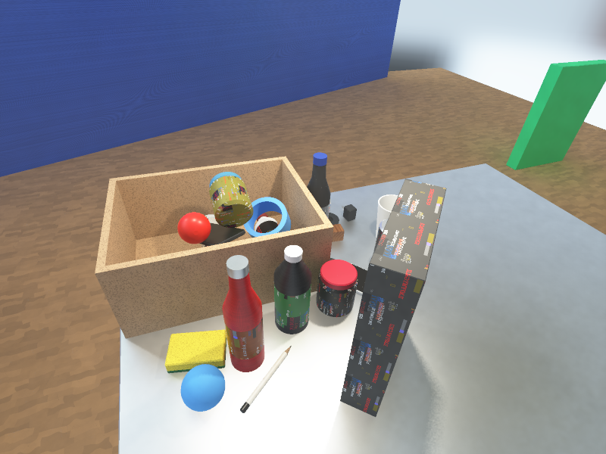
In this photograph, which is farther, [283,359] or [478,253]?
[478,253]

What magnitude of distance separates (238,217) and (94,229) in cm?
192.9

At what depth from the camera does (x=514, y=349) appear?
0.65m

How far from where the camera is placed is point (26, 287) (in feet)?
5.96

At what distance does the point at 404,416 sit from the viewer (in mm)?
545

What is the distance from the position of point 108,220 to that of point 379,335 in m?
0.52

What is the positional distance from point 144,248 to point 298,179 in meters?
0.40

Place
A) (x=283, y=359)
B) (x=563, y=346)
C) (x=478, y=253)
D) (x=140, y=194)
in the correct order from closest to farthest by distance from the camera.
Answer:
(x=283, y=359) < (x=563, y=346) < (x=140, y=194) < (x=478, y=253)

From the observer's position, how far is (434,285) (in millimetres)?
768

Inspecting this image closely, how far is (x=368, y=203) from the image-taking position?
102.0 cm

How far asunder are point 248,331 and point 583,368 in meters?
0.60

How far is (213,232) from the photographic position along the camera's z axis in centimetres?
72.5

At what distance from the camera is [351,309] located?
27.32 inches

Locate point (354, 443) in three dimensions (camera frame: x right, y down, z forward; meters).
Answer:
(0.077, 0.321, 0.512)

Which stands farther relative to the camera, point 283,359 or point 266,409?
point 283,359

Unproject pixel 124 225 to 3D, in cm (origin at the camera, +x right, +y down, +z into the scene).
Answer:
(-38.6, -0.4, 74.9)

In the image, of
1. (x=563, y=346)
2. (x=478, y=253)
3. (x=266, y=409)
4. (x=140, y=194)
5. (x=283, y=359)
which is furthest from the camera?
(x=478, y=253)

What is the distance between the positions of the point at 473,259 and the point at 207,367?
2.147 feet

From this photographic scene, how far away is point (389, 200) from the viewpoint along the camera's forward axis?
2.841 feet

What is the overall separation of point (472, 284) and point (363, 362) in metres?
0.43

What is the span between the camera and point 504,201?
105.3 cm

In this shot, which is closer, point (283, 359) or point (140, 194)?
point (283, 359)

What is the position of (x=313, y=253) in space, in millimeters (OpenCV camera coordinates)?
(20, 50, 669)
